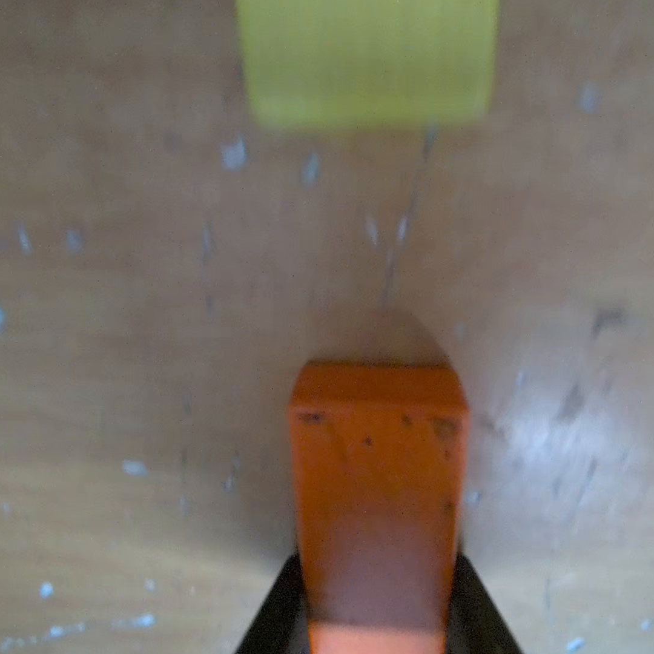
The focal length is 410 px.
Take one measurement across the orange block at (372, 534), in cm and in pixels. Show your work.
True size ≈ 2.9 cm
Opposite edges: (298, 534), (456, 534)
Size in the image = 456 - 298 = 158 px
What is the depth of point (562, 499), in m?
0.09
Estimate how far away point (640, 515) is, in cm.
8.7
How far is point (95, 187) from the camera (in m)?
0.06
